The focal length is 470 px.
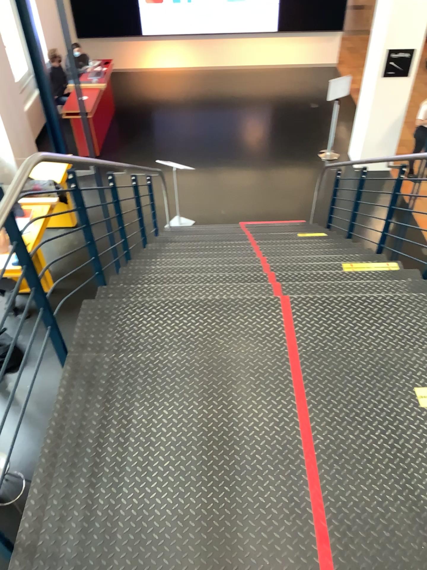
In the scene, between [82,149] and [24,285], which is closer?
[24,285]

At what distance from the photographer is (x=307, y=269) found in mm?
3508

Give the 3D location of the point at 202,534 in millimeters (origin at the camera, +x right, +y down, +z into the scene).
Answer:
(-38, 948, 1759)

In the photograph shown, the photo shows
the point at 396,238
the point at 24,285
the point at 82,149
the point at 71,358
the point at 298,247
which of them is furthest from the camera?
the point at 298,247

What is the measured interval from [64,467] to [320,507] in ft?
3.41

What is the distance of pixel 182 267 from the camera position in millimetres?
3734

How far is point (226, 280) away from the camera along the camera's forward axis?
3.28 m

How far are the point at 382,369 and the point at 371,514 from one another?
0.70 meters

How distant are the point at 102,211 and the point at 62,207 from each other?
2.12ft

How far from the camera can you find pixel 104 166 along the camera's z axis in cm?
302

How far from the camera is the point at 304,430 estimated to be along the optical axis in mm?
2039

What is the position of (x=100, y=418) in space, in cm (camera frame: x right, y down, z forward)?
(-50, 63, 212)

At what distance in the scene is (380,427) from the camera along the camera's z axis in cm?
205

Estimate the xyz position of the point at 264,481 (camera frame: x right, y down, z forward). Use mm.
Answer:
(209, 808, 1895)

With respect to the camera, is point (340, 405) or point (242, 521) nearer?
point (242, 521)

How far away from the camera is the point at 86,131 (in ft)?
11.0

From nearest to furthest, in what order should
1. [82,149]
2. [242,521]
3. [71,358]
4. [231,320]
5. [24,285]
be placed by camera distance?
1. [242,521]
2. [24,285]
3. [71,358]
4. [231,320]
5. [82,149]

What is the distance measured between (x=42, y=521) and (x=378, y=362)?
1627 millimetres

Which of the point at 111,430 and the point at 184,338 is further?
the point at 184,338

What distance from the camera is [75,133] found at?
10.6 feet

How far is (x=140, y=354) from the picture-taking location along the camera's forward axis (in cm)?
240

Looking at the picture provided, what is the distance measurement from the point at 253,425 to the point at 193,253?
7.70 feet

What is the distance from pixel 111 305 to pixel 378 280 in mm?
1666
